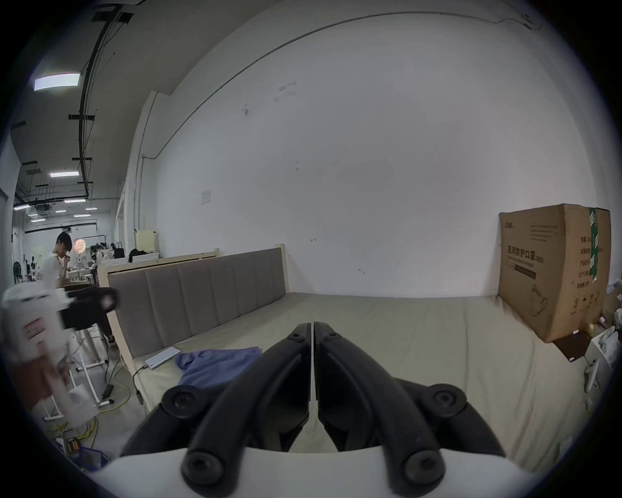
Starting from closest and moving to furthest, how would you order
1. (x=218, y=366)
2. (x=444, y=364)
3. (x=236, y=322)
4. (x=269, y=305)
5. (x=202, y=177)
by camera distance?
(x=444, y=364)
(x=218, y=366)
(x=236, y=322)
(x=269, y=305)
(x=202, y=177)

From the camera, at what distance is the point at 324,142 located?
1.173m

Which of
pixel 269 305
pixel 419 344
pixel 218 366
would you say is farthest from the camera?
pixel 269 305

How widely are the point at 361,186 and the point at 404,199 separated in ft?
0.922

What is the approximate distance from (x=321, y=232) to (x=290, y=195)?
1.241 feet

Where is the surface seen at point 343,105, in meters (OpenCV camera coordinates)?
(0.237, -1.049, 1.061)

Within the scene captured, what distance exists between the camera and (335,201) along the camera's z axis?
1.186 metres

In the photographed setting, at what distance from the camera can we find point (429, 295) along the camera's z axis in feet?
3.120

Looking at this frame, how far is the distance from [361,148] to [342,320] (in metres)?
1.040

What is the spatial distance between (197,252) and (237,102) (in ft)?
6.384

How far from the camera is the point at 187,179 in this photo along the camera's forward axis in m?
2.164

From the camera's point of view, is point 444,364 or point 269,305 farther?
point 269,305

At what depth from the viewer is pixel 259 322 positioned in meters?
0.882

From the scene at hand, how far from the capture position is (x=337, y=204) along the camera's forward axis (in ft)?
3.881

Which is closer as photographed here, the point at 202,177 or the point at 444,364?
the point at 444,364

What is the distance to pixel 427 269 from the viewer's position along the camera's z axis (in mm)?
949

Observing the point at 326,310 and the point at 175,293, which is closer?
the point at 175,293

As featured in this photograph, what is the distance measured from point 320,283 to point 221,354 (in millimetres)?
863

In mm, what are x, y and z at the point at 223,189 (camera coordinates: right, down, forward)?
(-930, -629, 1741)

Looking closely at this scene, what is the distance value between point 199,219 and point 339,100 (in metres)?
2.015

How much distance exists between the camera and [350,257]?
117.8 centimetres

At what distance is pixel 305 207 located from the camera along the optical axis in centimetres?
130.0

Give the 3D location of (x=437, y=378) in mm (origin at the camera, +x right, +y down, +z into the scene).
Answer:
(351, 360, 347)
